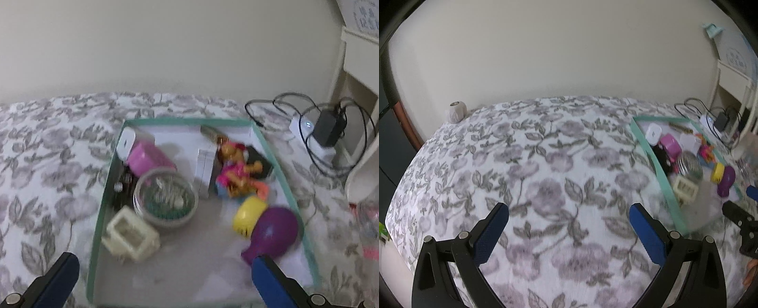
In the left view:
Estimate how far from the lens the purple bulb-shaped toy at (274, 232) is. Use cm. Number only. 17.3
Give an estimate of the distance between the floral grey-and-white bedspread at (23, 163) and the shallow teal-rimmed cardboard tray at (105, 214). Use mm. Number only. 236
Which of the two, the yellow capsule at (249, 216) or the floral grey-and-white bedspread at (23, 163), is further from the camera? floral grey-and-white bedspread
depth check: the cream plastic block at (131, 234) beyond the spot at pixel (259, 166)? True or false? False.
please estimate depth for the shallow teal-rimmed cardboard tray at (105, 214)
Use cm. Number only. 21.6
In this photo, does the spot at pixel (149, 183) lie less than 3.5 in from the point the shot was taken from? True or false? False.
